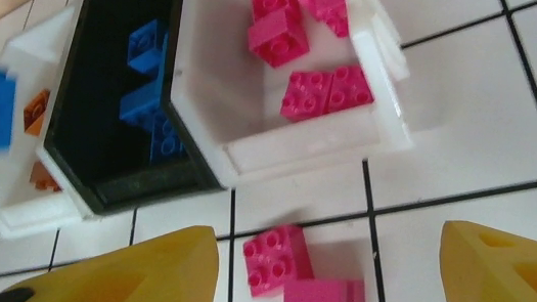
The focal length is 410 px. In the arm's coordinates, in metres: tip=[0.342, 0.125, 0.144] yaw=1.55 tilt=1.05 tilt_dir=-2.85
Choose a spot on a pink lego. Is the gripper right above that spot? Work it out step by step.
Pink lego: pixel (275, 255)
Where the gripper would land: (458, 283)
Gap right in the image ≈ -0.092 m
Gap up in the image ≈ 0.018 m
Image right, in the arm's axes = (cos(yaw), sin(yaw)) = (cos(1.55), sin(1.55)) = (0.021, 1.000)
Image up, in the arm's axes = (-sin(yaw), cos(yaw)) = (-1.000, 0.021)
Move = gap right × image right + gap up × image up = -0.092 × (0.021, 1.000) + 0.018 × (-1.000, 0.021) = (-0.020, -0.092) m
Goal = tip + move = (0.342, 0.125) + (-0.020, -0.092) = (0.322, 0.033) m
Length of the move = √((-0.020)² + (-0.092)²) = 0.094 m
Lined up (within 0.02 m)? 0.094 ≥ 0.02, so no
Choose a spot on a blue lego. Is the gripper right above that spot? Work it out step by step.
Blue lego: pixel (146, 40)
Where the gripper would land: (458, 283)
Gap right in the image ≈ -0.208 m
Gap up in the image ≈ 0.191 m
Image right, in the arm's axes = (cos(yaw), sin(yaw)) = (cos(1.55), sin(1.55)) = (0.021, 1.000)
Image up, in the arm's axes = (-sin(yaw), cos(yaw)) = (-1.000, 0.021)
Move = gap right × image right + gap up × image up = -0.208 × (0.021, 1.000) + 0.191 × (-1.000, 0.021) = (-0.195, -0.204) m
Goal = tip + move = (0.342, 0.125) + (-0.195, -0.204) = (0.147, -0.079) m
Length of the move = √((-0.195)² + (-0.204)²) = 0.282 m
Lined up (within 0.02 m)? 0.282 ≥ 0.02, so no
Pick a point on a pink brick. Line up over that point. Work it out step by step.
Pink brick: pixel (275, 38)
Where the gripper would land: (458, 283)
Gap right in the image ≈ -0.085 m
Gap up in the image ≈ 0.153 m
Image right, in the arm's axes = (cos(yaw), sin(yaw)) = (cos(1.55), sin(1.55)) = (0.021, 1.000)
Image up, in the arm's axes = (-sin(yaw), cos(yaw)) = (-1.000, 0.021)
Move = gap right × image right + gap up × image up = -0.085 × (0.021, 1.000) + 0.153 × (-1.000, 0.021) = (-0.155, -0.082) m
Goal = tip + move = (0.342, 0.125) + (-0.155, -0.082) = (0.187, 0.043) m
Length of the move = √((-0.155)² + (-0.082)²) = 0.175 m
Lined up already (within 0.02 m)? 0.175 ≥ 0.02, so no
